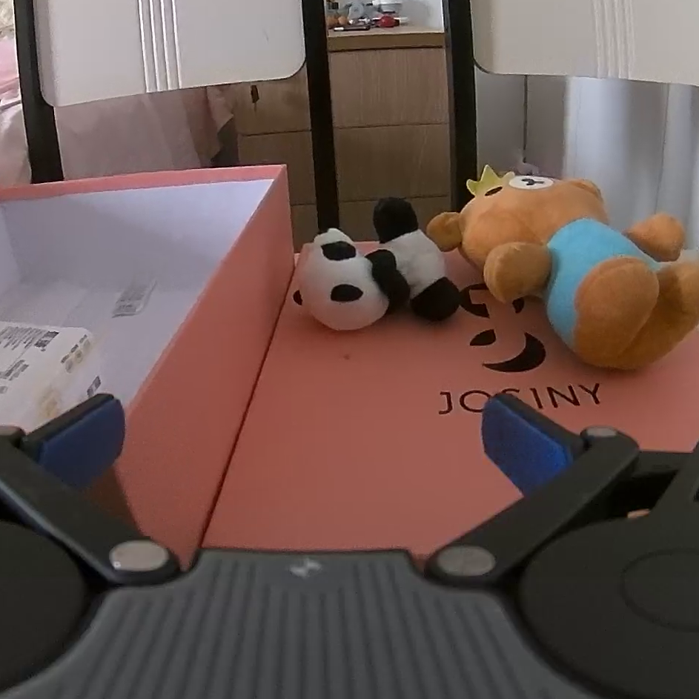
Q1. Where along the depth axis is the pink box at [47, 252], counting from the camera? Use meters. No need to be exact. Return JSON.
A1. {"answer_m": 0.51}

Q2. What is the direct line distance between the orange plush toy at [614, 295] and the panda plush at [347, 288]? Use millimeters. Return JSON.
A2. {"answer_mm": 153}

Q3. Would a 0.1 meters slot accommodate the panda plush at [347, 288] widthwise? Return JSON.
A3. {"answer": true}

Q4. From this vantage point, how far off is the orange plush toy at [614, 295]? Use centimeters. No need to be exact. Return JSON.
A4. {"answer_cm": 25}

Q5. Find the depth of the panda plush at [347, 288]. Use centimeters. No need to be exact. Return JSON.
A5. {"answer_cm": 33}

